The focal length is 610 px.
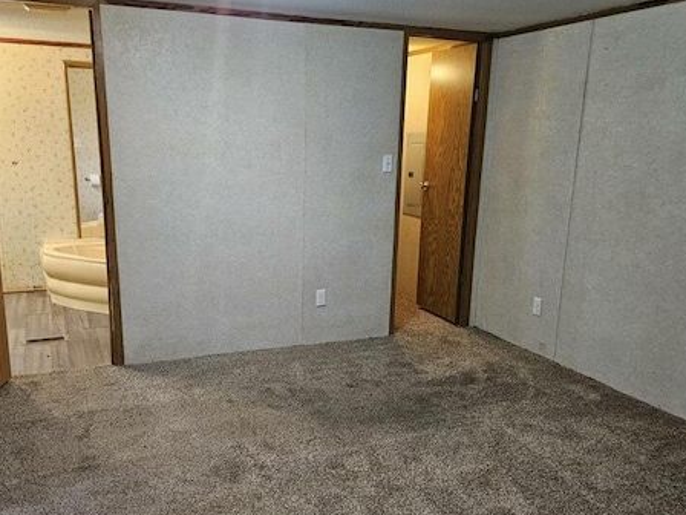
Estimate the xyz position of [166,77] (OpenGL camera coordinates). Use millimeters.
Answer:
(-1017, 1028, -3521)

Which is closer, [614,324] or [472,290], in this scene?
[614,324]

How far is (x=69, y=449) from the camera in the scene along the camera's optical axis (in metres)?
2.65

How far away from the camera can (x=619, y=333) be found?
348cm

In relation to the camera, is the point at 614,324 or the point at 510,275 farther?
the point at 510,275

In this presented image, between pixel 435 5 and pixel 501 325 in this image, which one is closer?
pixel 435 5

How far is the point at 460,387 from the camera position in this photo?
3521 millimetres

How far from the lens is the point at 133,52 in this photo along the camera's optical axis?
343 cm

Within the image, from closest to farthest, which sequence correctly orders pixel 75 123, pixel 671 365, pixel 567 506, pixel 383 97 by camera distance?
pixel 567 506 → pixel 671 365 → pixel 383 97 → pixel 75 123

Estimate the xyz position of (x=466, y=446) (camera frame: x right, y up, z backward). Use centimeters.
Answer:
(57, -88, -281)

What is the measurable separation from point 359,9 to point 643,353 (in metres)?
2.48

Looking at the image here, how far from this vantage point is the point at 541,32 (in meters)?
3.92

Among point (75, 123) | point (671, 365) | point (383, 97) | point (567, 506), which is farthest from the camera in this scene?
point (75, 123)

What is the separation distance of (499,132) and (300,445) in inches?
104

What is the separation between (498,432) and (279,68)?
2448 millimetres

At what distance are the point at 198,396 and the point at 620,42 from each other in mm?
2966

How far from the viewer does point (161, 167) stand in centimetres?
359

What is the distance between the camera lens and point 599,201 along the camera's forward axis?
141 inches

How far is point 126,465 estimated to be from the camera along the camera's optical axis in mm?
2541

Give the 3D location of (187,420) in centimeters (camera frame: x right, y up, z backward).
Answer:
(-78, -82, -298)

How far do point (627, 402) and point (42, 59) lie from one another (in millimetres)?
5246

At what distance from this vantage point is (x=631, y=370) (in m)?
3.43

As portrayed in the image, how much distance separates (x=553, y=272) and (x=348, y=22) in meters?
2.03
